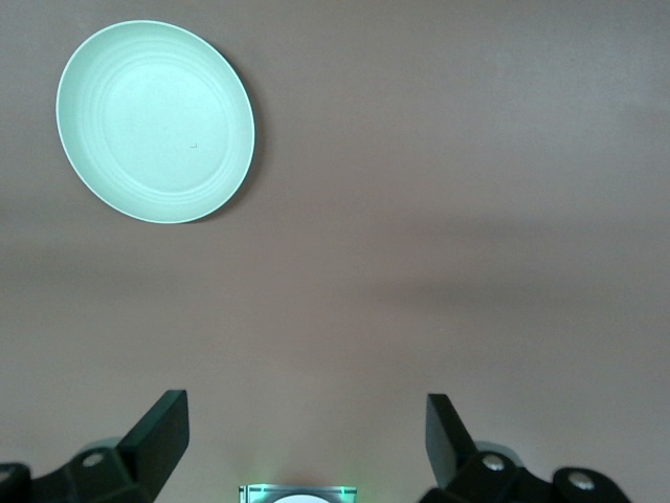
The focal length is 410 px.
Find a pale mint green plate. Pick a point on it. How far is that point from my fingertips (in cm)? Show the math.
Where the fingertips would meet: pixel (310, 400), depth ≈ 16.4 cm
Pale mint green plate: pixel (154, 115), depth ≈ 48.4 cm
Forward = object depth - fingertip depth = 48.4 - 16.4 = 32.0 cm
Right of the fingertips ≈ -21.0 cm
Down from the fingertips ≈ -22.5 cm
Total distance = sqrt(forward^2 + right^2 + down^2) = sqrt(32.0^2 + (-21.0)^2 + (-22.5)^2) = 44.4 cm
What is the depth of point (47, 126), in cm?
48.7
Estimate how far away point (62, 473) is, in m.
0.102
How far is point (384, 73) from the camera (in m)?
0.480
